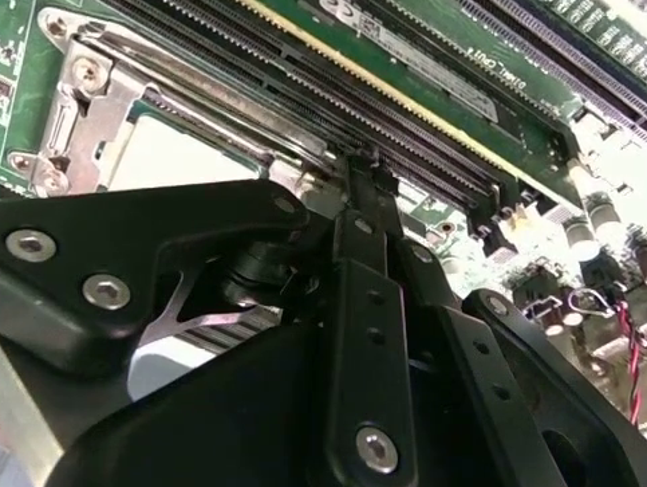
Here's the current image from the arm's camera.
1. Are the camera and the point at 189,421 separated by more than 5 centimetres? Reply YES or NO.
YES
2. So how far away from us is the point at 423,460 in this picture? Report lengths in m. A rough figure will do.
0.08 metres
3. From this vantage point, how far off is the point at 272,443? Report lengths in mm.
68 millimetres
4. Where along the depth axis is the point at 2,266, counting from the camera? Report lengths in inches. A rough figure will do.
3 inches
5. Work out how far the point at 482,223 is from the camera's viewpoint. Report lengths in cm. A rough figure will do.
15 centimetres
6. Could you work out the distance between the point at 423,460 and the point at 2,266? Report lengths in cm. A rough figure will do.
6 centimetres
